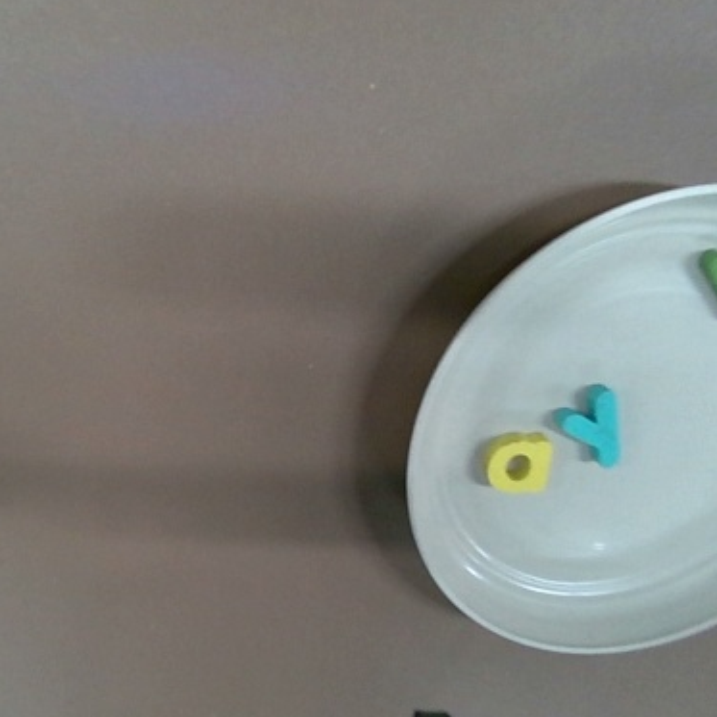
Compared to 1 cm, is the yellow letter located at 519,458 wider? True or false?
True

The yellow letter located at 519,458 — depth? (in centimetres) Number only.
30.4

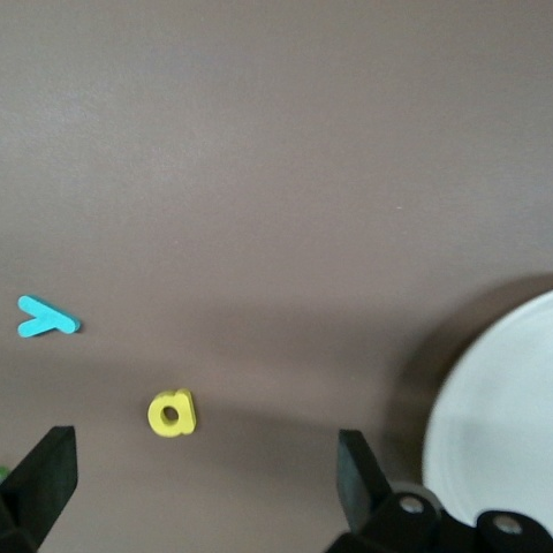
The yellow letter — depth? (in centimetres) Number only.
25.3

